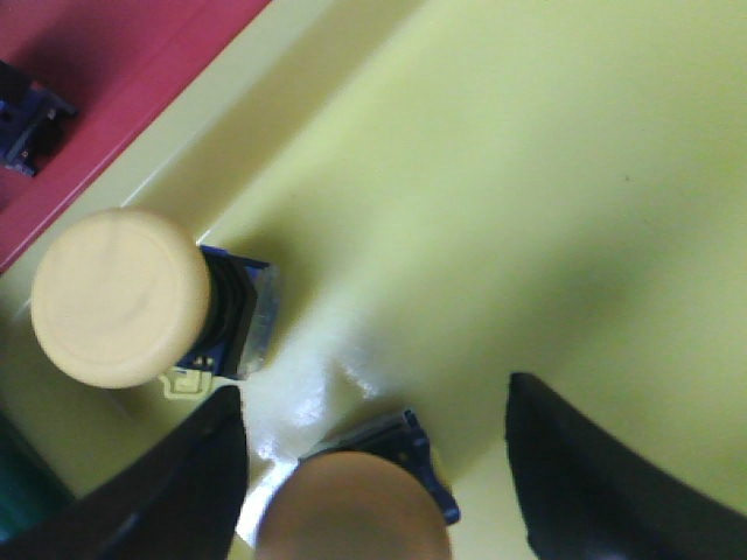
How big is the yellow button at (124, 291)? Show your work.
Real size ≈ 3.8 cm
Opposite edges: (54, 362), (184, 232)
Apparent size = sqrt((184 - 54)^2 + (362 - 232)^2) = 184 px
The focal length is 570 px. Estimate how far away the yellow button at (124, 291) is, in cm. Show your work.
Depth = focal length * real size / apparent size = 570 * 3.8 / 184 = 11.8 cm
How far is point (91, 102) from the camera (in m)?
0.210
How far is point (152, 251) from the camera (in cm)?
12.1
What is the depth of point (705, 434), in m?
0.176
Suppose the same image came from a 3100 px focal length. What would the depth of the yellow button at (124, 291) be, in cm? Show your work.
Depth = focal length * real size / apparent size = 3100 * 3.8 / 184 = 64.0 cm
